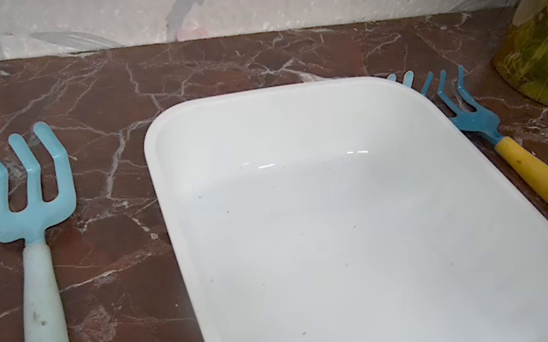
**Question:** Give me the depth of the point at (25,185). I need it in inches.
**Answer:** 13 inches

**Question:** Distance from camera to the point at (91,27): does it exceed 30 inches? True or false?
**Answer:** false

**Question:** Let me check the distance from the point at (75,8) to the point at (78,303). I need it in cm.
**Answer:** 35 centimetres

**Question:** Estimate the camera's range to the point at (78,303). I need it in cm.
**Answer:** 28 centimetres

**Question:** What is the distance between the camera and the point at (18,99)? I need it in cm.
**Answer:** 41 centimetres

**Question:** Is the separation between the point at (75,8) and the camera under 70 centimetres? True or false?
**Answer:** true

